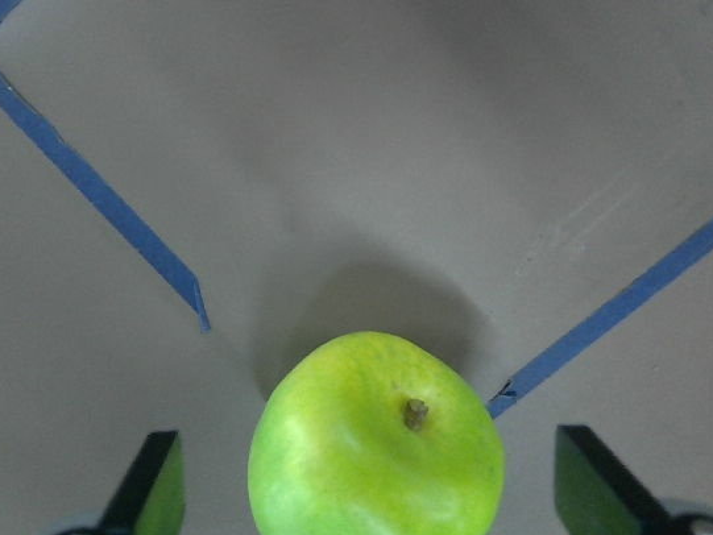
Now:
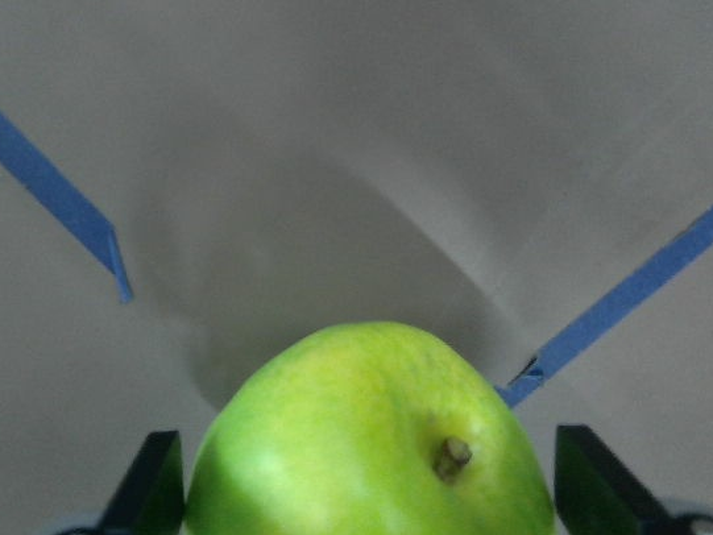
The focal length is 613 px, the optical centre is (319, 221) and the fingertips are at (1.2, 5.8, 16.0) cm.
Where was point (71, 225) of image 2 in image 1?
[168, 278]
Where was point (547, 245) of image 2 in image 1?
[517, 297]
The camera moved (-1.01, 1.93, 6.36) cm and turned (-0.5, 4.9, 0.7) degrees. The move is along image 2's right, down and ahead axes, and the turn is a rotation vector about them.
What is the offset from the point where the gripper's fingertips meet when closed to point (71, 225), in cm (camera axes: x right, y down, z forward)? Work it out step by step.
Same point in image 1: (168, 278)
Lens distortion: small
Without the rotation = (168, 278) rotated by (0.5, -4.9, -0.7) degrees = (112, 276)
Parallax in y = 276 - 225 = 51 px
Pixels from centre = 276 - 221 = 55 px
Depth = (focal length * move down - pixels from centre * move ahead) / parallax = (613 * 1.93 - 55 * 6.36) / 51 = (1183.09 - 349.8) / 51 = 833.29 / 51 = 16.3 cm
Right of the camera = (x - centre x) * depth / focal length = (71 - 319) * 16.3 / 613 = -6.6 cm
Down from the camera = (y - centre y) * depth / focal length = (225 - 221) * 16.3 / 613 = 0.1 cm
Offset = (right, down, depth) - fingertips = (-6.6, 0.1, 16.3) - (1.2, 5.8, 16.0) = (-7.8, -5.7, 0.3) cm
Would closing now pinch that exact spot? no
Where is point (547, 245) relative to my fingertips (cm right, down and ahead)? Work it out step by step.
Same point in image 1: (517, 297)
Lens distortion: small
Without the rotation = (517, 297) rotated by (0.5, -4.9, -0.7) degrees = (461, 288)
Parallax in x = 461 - 547 = -86 px
Pixels from centre = 461 - 319 = 142 px
Depth = (focal length * move right - pixels from centre * move ahead) / parallax = (613 * (-1.01) - 142 * 6.36) / (-86) = (-619.13 - 903.12) / (-86) = -1522.25 / (-86) = 17.7 cm
Right of the camera = (x - centre x) * depth / focal length = (547 - 319) * 17.7 / 613 = 6.6 cm
Down from the camera = (y - centre y) * depth / focal length = (245 - 221) * 17.7 / 613 = 0.7 cm
Offset = (right, down, depth) - fingertips = (6.6, 0.7, 17.7) - (1.2, 5.8, 16.0) = (5.4, -5.1, 1.7) cm
Would closing now pinch that exact spot? no
